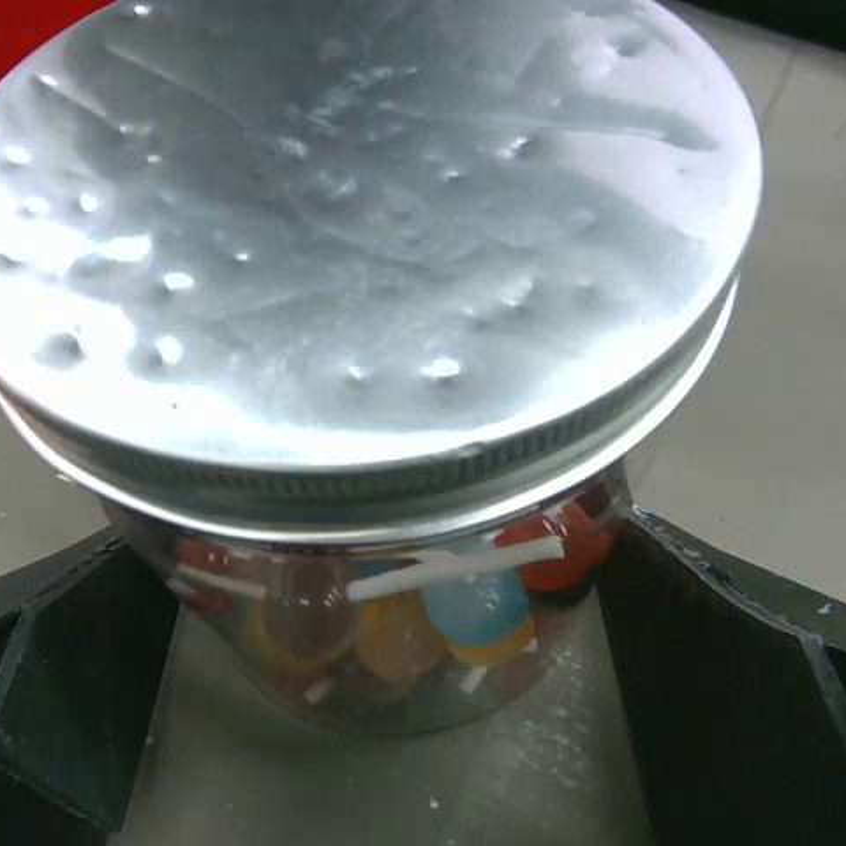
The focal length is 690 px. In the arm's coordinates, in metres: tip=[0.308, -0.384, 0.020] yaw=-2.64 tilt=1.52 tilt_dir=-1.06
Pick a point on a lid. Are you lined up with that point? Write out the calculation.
Lid: at (316, 272)
Going straight down, the gripper lands at: (387, 512)
Error right in the image ~ 0.003 m
Error up in the image ~ -0.029 m (measured parallel to the ground, though from here the point appears above the landing spot)
Image right, in the arm's axes = (cos(yaw), sin(yaw)) = (cos(-2.64), sin(-2.64)) = (-0.877, -0.481)
Image up, in the arm's axes = (-sin(yaw), cos(yaw)) = (0.481, -0.877)
Move = error right * image right + error up * image up = 0.003 * (-0.877, -0.481) + (-0.029) * (0.481, -0.877) = (-0.017, 0.024) m
New position = tip + move = (0.308, -0.384) + (-0.017, 0.024) = (0.291, -0.360) m
Length of the move = sqrt((-0.017)**2 + 0.024**2) = 0.029 m
Lined up (within 0.02 m)? 0.029 >= 0.02, so no
